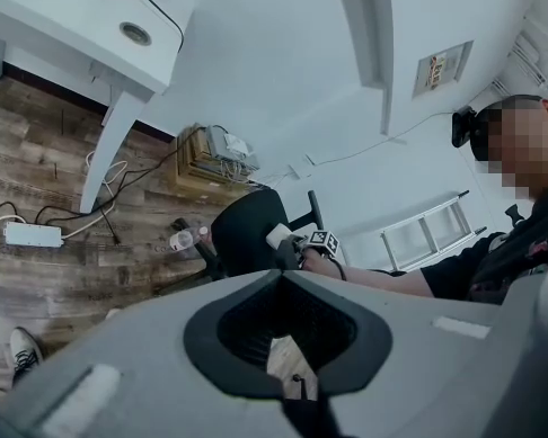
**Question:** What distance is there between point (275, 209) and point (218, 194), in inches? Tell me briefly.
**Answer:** The actual distance between point (275, 209) and point (218, 194) is close to 20.5 in.

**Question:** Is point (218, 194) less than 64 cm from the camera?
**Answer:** no

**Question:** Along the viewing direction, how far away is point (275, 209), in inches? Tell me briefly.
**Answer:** Looking through the camera, point (275, 209) is about 33.7 in away.

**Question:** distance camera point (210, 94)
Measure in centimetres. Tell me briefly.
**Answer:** The distance from the camera to point (210, 94) is 72.5 cm.

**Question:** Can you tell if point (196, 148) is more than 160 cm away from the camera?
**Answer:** no

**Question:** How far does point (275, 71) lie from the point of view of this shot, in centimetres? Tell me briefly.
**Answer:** The depth of point (275, 71) is 68.1 cm.

